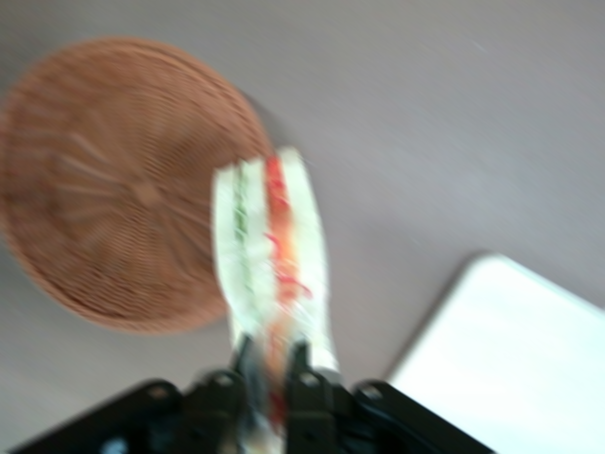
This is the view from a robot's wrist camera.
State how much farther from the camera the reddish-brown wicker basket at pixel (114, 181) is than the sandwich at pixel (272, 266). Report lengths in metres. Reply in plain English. I'd say 0.24m.
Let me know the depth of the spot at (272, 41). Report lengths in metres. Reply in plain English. The spot at (272, 41) sits about 0.37m away.
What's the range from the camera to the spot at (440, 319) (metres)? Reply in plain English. Approximately 0.44m.
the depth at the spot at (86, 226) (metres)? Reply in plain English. 0.41m, roughly.
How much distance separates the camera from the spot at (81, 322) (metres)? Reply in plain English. Its depth is about 0.46m.
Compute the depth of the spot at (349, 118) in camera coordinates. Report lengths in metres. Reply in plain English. I'd say 0.39m.
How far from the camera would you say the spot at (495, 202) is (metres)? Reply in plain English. Approximately 0.41m.
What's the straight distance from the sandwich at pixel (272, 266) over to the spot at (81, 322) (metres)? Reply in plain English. About 0.41m apart.
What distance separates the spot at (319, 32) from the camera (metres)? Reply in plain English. That's 0.37m.
